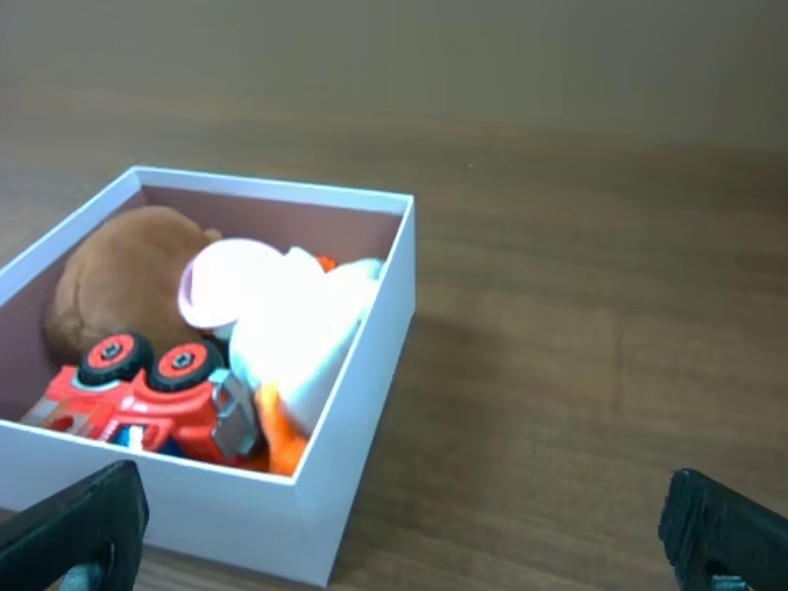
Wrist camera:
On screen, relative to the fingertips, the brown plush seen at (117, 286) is higher.
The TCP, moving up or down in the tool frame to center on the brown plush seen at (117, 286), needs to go 4.1 centimeters down.
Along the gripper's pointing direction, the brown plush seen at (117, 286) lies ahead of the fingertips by 18.3 centimeters.
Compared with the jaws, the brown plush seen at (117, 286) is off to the left.
